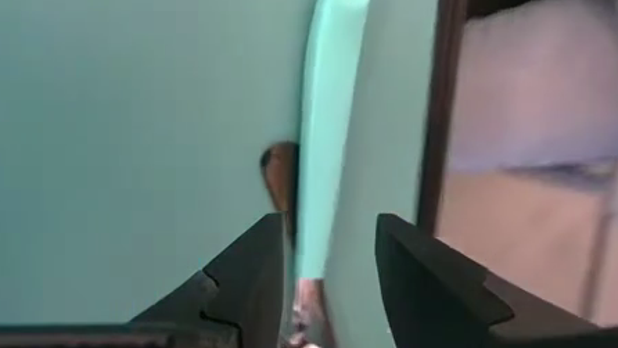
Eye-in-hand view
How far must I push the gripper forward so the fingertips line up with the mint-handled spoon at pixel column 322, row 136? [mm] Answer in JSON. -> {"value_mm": 63}
